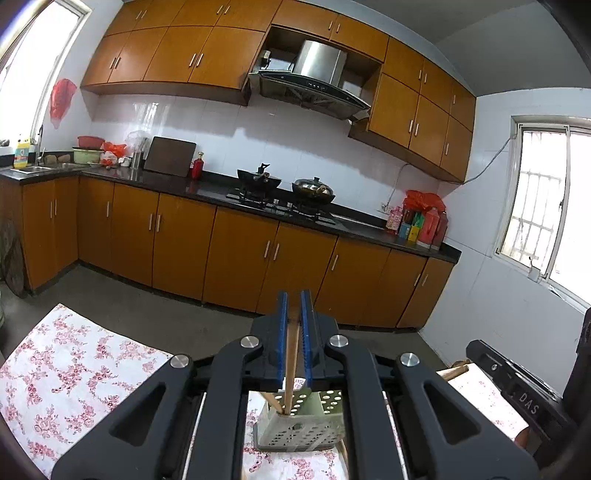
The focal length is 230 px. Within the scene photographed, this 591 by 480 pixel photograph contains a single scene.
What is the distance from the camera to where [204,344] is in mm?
1137

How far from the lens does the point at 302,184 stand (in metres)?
1.54

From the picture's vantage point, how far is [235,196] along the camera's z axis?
144.6 cm

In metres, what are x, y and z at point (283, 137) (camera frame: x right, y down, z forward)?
(-0.089, -0.838, 1.726)

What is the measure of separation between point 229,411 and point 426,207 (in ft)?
6.95

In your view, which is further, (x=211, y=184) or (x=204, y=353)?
(x=211, y=184)

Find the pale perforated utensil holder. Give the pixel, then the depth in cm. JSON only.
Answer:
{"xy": [306, 424], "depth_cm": 19.5}

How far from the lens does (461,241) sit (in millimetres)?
1631

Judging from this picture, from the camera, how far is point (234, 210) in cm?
128.5

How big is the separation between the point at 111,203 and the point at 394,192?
2330 millimetres

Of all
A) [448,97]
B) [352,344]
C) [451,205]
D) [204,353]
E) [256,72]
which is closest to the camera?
[352,344]

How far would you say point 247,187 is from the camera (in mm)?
1502

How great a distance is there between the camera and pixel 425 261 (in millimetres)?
1574

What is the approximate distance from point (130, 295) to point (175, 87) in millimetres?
1555

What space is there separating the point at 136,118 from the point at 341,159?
1927 millimetres

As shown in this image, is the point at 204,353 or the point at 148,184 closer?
the point at 204,353

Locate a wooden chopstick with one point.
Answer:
[291, 354]

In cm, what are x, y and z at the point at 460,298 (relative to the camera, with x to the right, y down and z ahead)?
(139.0, 49.3, 150.1)

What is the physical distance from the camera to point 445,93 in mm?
1387
